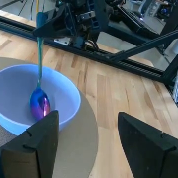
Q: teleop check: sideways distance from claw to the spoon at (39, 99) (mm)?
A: Left: 78 millimeters
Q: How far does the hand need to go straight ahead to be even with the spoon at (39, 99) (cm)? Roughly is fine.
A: 17 centimeters
